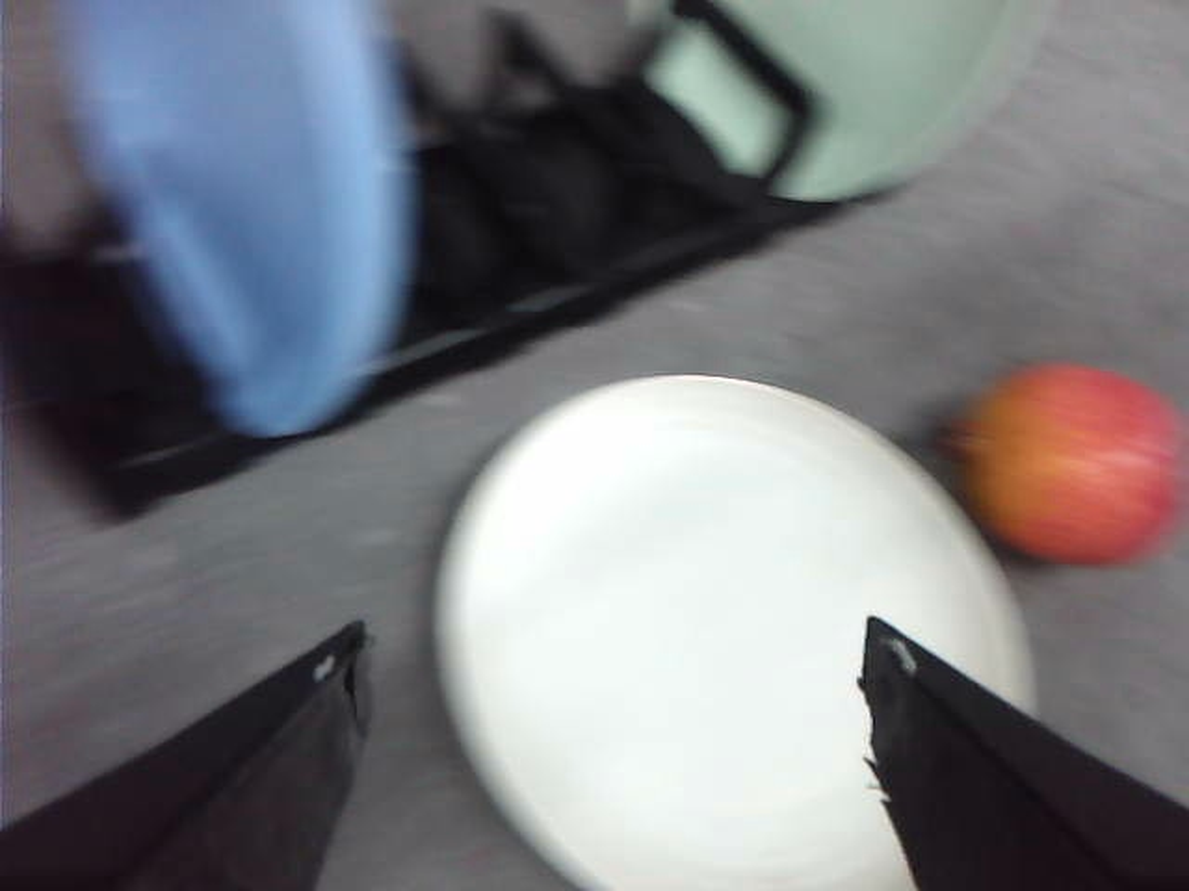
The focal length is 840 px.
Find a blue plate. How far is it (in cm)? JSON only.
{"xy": [246, 130], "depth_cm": 31.7}
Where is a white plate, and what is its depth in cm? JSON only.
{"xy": [675, 555], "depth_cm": 33.5}
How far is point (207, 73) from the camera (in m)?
0.323
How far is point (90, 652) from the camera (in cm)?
28.7
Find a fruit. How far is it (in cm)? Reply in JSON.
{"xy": [1071, 446], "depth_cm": 31.4}
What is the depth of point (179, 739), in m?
0.092
